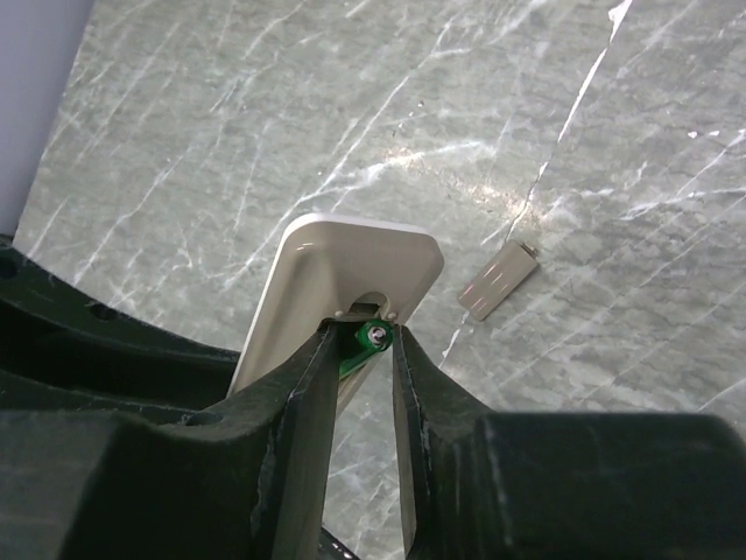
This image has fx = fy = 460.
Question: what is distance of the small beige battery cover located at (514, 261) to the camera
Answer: 0.299m

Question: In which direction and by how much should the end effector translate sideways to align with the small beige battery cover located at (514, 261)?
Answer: 0.091m to the right

